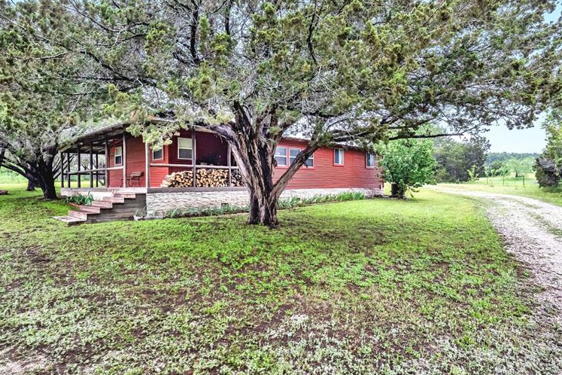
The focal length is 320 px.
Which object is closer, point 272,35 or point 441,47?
point 272,35

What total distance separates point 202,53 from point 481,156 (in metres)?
52.7

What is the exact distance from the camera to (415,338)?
3.16 m

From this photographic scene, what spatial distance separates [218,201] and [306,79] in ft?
25.7

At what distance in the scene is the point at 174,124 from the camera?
20.7 ft

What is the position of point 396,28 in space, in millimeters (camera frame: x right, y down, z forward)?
(1749, -2443, 5077)

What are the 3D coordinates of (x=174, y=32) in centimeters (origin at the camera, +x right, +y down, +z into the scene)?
(-181, -260, 515)

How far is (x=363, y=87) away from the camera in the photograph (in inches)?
214

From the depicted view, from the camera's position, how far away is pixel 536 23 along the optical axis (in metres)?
6.62

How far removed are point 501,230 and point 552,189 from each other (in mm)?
18541

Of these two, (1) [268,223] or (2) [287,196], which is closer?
(1) [268,223]

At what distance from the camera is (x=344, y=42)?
4689 millimetres

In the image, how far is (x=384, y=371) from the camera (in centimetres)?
260

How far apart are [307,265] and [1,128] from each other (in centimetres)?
1342

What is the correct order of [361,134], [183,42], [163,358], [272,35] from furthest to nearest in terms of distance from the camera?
[361,134], [183,42], [272,35], [163,358]

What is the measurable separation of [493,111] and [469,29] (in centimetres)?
171

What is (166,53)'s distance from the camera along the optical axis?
5.31m

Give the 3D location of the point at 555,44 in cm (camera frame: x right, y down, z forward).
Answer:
(479, -254, 612)

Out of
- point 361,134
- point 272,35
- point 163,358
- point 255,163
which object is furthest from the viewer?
point 255,163

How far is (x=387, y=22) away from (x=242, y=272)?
4.80 meters

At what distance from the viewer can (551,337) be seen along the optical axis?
3329mm

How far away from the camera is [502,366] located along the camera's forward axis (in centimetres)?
279

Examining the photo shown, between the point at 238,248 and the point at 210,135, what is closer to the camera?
the point at 238,248
